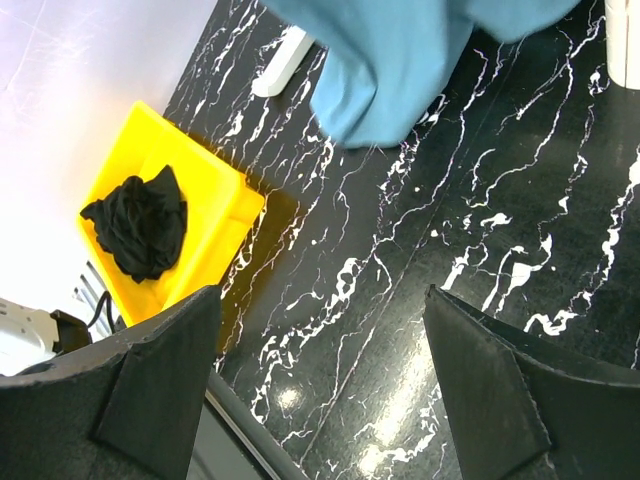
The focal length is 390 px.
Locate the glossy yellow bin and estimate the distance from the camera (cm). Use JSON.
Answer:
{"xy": [225, 200], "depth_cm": 44.3}

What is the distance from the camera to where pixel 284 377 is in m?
0.41

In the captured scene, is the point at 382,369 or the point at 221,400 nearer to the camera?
the point at 382,369

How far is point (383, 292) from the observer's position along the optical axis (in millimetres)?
364

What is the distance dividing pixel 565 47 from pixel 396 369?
0.30 meters

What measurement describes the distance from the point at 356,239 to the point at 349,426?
6.91 inches

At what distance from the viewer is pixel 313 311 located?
1.332 feet

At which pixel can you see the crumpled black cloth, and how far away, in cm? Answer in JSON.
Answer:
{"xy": [140, 225], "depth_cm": 57.2}

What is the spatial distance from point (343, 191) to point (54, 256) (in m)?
0.60

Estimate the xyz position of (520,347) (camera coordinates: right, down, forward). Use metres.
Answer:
(0.044, 0.023, 0.086)

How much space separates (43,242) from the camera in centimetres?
69.0

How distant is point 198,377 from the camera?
12.3 centimetres

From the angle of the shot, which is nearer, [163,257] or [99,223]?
[163,257]

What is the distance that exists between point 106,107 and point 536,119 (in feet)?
2.19

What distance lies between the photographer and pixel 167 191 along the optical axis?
0.62m

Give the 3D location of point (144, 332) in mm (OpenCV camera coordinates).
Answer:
(-45, 22, 98)

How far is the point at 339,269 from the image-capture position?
400 millimetres

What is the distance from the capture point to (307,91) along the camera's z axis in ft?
1.64

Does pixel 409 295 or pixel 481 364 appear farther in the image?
pixel 409 295
